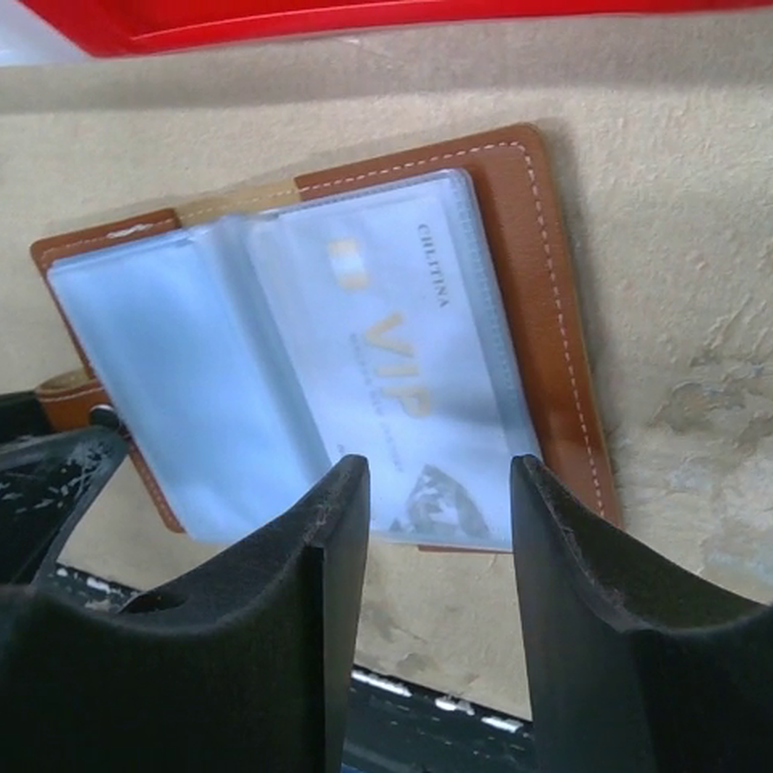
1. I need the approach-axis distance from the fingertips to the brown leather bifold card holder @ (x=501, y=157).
The forward offset of the brown leather bifold card holder @ (x=501, y=157) from the gripper's fingertips along the approach axis is 4.2 centimeters.
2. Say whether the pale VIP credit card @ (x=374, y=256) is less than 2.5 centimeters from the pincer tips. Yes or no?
No
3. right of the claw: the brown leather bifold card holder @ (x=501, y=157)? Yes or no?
Yes
